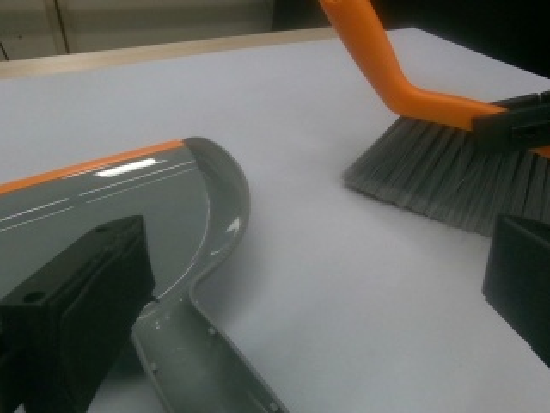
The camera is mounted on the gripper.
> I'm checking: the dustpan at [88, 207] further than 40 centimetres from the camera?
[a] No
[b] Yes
[a] No
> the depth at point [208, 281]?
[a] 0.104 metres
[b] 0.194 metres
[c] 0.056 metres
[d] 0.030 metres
[b] 0.194 metres
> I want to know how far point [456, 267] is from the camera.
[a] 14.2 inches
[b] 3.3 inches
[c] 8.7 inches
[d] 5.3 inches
[c] 8.7 inches
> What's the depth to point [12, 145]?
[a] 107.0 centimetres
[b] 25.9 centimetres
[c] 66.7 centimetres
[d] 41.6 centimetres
[b] 25.9 centimetres
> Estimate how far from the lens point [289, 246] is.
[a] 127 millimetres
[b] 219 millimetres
[b] 219 millimetres
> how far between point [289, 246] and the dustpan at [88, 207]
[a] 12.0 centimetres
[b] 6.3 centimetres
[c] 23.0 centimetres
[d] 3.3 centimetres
[a] 12.0 centimetres
